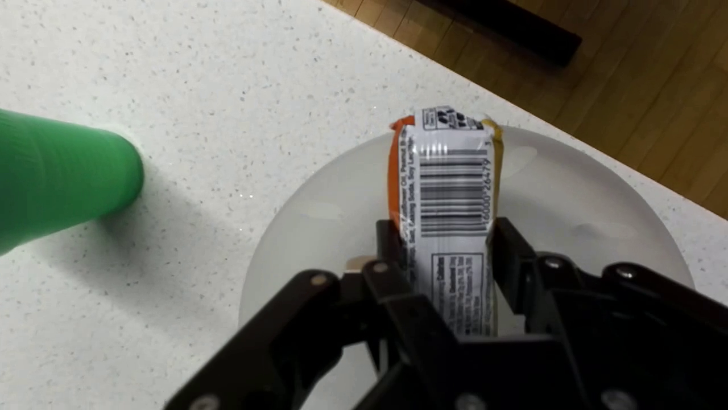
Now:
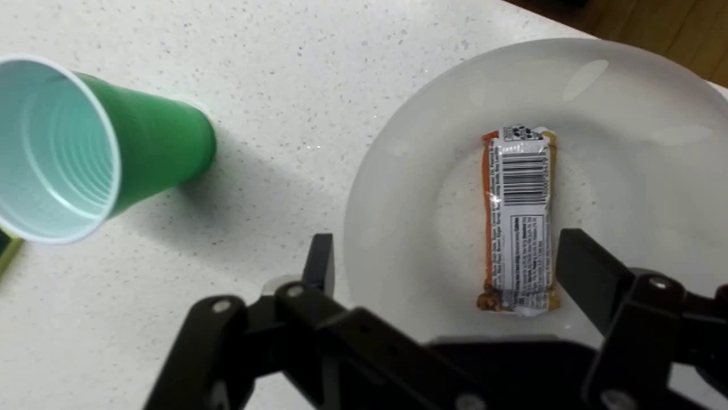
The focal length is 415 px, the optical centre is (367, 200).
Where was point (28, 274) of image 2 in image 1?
out of view
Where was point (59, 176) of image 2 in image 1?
out of view
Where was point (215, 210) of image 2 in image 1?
[134, 249]
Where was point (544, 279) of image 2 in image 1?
hidden
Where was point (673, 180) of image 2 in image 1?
hidden
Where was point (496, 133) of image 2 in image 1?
moved
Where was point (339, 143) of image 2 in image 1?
[273, 196]
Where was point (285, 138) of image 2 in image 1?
[218, 182]
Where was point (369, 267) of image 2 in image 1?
hidden
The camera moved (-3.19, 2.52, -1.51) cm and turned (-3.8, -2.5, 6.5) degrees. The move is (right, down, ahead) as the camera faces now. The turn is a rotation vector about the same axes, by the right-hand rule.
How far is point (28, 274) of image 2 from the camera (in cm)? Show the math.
Same point in image 1: out of view, so can't triangulate
Estimated depth: about 36.6 cm
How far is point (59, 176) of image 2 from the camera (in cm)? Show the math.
Same point in image 1: out of view, so can't triangulate
Estimated depth: about 24.9 cm
